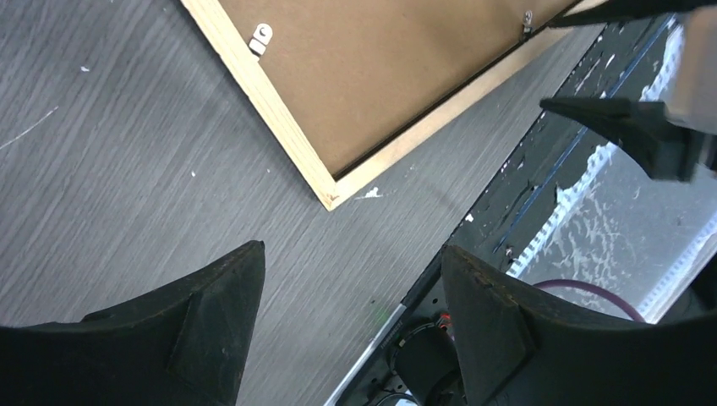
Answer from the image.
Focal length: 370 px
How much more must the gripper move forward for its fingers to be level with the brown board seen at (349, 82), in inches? 5 inches
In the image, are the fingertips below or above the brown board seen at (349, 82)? below
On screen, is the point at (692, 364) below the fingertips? yes
